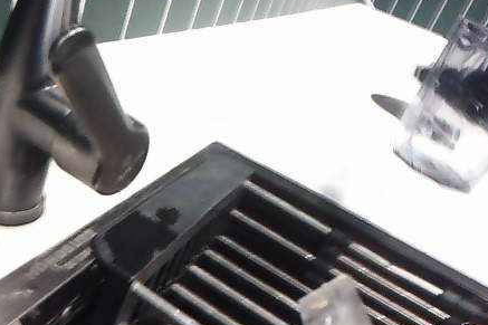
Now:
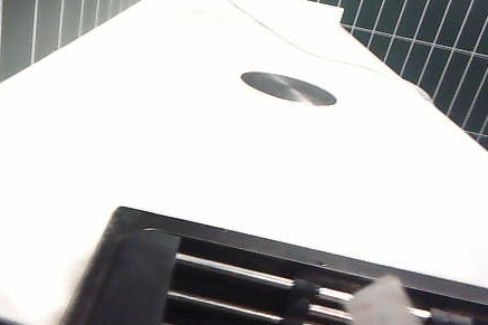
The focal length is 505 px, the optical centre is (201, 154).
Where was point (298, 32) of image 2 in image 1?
hidden
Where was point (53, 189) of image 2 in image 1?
[174, 116]
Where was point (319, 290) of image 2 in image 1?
[350, 244]
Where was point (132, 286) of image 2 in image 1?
[204, 180]
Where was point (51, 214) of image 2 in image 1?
[167, 129]
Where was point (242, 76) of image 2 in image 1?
[373, 95]
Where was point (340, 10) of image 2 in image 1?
out of view
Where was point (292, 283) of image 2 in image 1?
[329, 230]
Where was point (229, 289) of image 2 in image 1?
[280, 222]
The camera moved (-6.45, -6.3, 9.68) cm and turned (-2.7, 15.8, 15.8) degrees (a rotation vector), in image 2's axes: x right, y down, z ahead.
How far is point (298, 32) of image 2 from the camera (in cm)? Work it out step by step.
In image 1: hidden, so can't triangulate
Estimated depth ≈ 143.7 cm
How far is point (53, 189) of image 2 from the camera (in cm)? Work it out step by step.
In image 1: (174, 116)
Lens distortion: small
With the camera's turn undone = (174, 116) rotated by (2.7, -15.8, -15.8) degrees = (16, 119)
Parallax in y = 119 - 189 = -70 px
Pixels from centre = 119 - 154 = -35 px
Depth = (focal length × move down - pixels from centre × move ahead) / parallax = (505 × (-6.3) - (-35) × 9.68) / (-70) = (-3181.5 - (-338.8)) / (-70) = -2842.7 / (-70) = 40.6 cm
